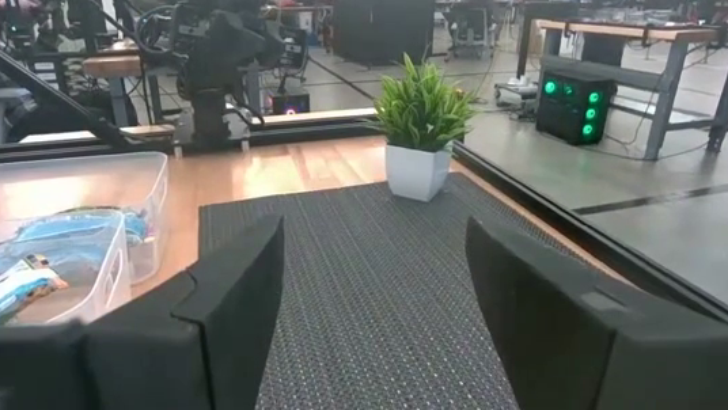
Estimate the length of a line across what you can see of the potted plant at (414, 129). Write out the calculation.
Real span ≈ 15.6 cm
Opposite edges: (391, 190), (438, 69)
Span in the image = √((438 - 391)² + (190 - 69)²) = 130 px
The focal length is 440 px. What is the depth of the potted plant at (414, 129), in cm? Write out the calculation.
Depth = focal length · real span / span in the image = 440 · 15.6 / 130 = 52.8 cm
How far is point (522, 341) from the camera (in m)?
0.09
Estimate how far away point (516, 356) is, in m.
0.09
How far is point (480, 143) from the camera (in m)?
3.28
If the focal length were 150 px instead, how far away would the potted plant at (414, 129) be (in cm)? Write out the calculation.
Depth = focal length · real span / span in the image = 150 · 15.6 / 130 = 18.0 cm
